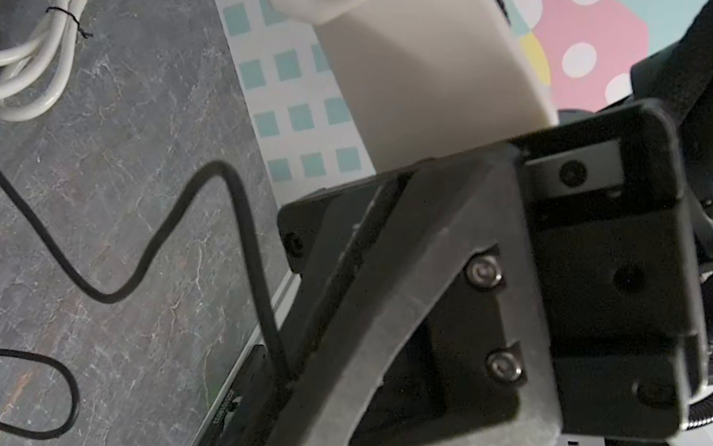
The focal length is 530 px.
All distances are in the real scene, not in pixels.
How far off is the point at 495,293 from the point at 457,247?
1.6 cm

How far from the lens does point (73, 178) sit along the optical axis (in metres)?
0.366

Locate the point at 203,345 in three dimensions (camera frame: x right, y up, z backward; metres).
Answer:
(-0.149, -0.112, -0.492)

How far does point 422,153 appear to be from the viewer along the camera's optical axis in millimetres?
151

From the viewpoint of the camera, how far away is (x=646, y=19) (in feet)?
1.893

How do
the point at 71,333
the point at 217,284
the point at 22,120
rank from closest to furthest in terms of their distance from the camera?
1. the point at 22,120
2. the point at 71,333
3. the point at 217,284

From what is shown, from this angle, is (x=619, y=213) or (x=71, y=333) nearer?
(x=619, y=213)

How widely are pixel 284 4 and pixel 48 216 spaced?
284 mm

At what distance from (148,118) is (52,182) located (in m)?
0.130

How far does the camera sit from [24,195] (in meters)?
0.325

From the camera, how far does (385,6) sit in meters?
0.134

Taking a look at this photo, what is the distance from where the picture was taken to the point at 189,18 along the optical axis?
544 mm

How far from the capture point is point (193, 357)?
0.471m

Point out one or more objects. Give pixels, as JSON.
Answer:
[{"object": "black cable", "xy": [57, 247]}]

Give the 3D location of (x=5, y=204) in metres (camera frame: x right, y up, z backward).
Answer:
(-0.217, 0.011, -0.310)

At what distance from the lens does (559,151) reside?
138mm

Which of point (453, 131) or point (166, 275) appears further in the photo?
point (166, 275)
